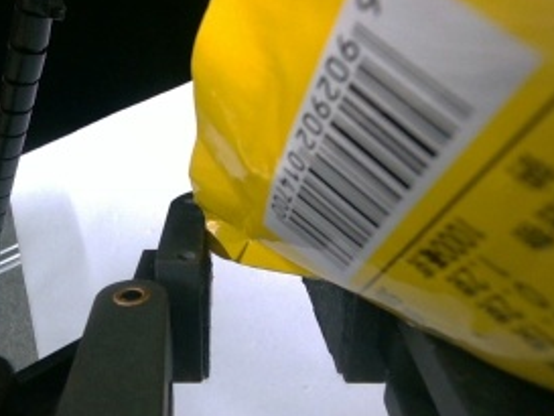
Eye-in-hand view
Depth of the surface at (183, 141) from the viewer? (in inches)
13.4in
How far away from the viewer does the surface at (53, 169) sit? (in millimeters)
336mm
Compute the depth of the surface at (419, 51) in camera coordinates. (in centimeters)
4.5cm
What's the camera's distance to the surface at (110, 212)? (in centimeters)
30.0cm
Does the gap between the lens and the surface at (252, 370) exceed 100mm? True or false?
true
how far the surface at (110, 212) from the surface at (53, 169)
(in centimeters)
7.9cm
